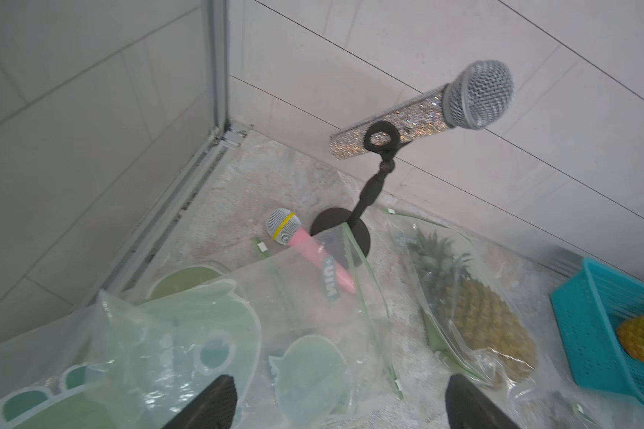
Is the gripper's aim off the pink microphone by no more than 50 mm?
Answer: No
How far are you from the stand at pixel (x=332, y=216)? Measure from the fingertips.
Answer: Approximately 369 mm
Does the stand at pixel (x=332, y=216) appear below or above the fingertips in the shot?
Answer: Above
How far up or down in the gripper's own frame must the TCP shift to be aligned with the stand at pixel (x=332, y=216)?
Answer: Down 86 mm
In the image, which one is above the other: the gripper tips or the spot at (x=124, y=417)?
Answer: The gripper tips
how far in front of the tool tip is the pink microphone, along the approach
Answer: Approximately 280 mm
